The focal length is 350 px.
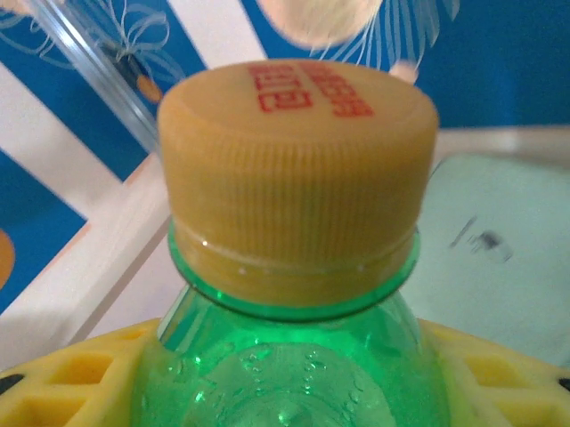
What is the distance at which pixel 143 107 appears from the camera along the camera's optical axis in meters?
0.758

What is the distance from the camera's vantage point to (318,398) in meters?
0.071

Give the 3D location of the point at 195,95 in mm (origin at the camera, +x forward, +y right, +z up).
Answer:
(67, -17, 23)

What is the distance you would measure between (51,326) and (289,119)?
816mm

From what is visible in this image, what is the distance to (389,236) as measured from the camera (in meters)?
0.063

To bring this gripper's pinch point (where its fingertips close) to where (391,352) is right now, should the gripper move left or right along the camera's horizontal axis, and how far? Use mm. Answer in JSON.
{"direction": "right", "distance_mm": 20}

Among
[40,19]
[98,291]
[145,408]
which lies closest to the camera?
[145,408]

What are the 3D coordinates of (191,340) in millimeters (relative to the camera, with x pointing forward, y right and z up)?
(72, -19, -26)

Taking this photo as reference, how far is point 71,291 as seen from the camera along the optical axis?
2.337 ft

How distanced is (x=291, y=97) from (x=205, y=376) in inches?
2.26

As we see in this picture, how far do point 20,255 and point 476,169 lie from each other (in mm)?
762

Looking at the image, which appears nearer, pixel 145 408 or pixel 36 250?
pixel 145 408

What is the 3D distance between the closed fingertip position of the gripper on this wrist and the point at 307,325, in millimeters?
31

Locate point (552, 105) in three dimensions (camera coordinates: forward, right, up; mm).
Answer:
(378, 294, 118)

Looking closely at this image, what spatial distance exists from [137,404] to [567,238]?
42.3 cm

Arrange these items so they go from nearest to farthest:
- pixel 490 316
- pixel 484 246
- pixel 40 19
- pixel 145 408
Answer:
pixel 145 408, pixel 490 316, pixel 484 246, pixel 40 19

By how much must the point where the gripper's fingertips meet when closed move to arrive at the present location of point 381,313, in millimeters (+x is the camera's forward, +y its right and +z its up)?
(-23, 18, 13)

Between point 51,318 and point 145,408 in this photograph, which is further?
point 51,318

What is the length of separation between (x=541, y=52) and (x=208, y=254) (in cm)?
42.5

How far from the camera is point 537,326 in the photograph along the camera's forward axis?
1.008ft

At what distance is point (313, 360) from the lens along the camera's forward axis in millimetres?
68

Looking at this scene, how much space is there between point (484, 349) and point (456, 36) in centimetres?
39.4

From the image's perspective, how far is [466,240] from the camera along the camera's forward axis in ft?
1.284

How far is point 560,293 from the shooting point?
31.8 centimetres

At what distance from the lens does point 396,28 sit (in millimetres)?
392

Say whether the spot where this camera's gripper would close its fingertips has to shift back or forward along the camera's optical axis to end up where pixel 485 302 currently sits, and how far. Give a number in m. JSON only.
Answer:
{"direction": "forward", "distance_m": 0.246}

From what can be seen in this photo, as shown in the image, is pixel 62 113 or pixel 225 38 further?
pixel 62 113
